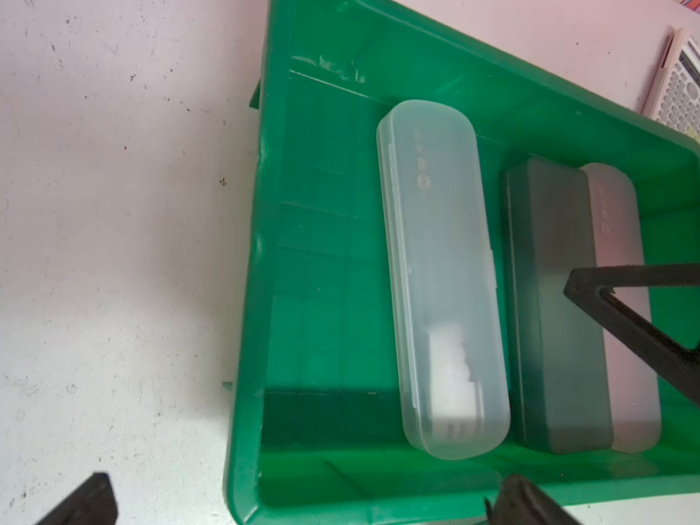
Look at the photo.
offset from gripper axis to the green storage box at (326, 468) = 12mm right, 87mm down
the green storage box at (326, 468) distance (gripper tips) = 116mm
